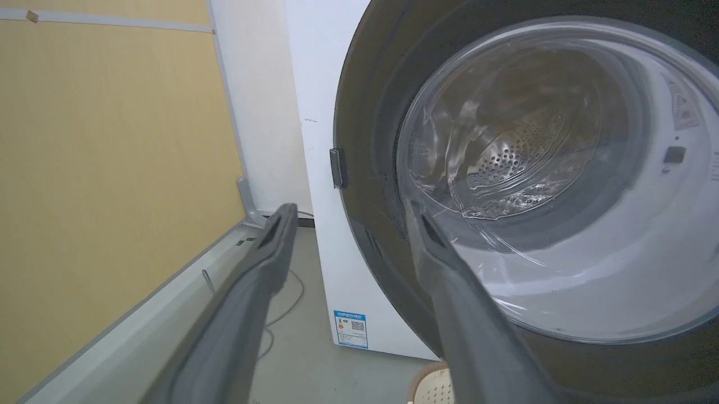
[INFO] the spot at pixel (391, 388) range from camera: 56.5 cm.
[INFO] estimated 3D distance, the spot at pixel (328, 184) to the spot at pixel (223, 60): 81.8 cm.
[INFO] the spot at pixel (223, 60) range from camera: 97.1 cm.
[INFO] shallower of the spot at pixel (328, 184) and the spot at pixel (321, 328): The spot at pixel (328, 184).
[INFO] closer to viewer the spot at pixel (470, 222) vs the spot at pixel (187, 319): The spot at pixel (470, 222).
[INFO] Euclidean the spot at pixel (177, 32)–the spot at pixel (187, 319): 83.7 cm.
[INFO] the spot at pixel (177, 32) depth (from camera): 78.4 cm.
